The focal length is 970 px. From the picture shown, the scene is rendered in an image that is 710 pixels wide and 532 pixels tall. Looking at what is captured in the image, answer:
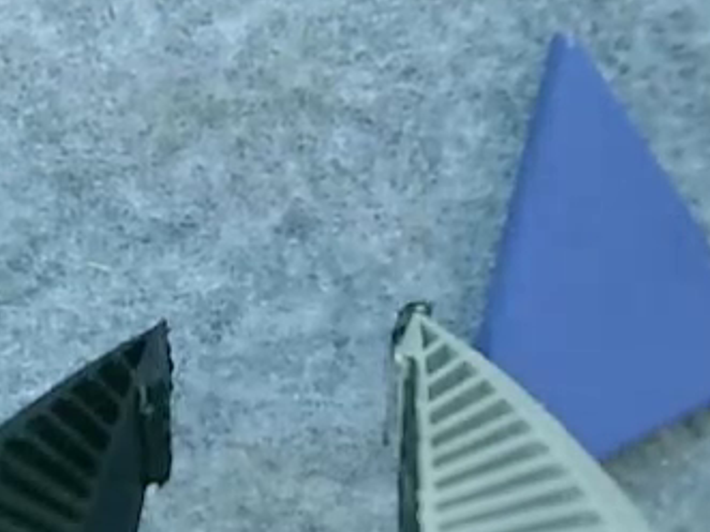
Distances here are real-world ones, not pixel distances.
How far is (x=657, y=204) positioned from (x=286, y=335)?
0.162 feet

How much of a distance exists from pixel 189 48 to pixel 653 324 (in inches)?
2.62

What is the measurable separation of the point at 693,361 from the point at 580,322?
0.014 m

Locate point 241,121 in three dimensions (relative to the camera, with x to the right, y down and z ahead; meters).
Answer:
(-0.015, -0.019, 0.126)

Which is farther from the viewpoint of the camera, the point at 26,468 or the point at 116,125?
the point at 116,125

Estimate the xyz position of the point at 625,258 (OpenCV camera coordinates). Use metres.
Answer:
(0.031, -0.001, 0.120)

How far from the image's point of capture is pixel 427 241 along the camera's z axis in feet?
0.424

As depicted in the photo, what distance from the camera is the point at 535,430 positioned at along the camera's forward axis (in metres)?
0.104

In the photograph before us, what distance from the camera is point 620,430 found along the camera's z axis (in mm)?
126

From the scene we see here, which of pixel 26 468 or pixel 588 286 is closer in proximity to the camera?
pixel 26 468

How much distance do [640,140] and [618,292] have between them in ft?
0.060

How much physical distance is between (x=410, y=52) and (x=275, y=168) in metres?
0.023

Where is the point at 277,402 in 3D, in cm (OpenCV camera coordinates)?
(-1.1, 1.9, 13.6)

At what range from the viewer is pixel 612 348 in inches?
4.83

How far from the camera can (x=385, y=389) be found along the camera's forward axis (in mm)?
135

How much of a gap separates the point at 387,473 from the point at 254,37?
62mm

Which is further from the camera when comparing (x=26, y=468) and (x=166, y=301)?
(x=166, y=301)

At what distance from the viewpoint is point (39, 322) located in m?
0.134

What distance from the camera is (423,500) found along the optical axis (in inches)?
3.76

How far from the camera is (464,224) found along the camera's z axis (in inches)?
5.06

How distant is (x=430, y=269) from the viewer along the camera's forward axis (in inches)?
5.13
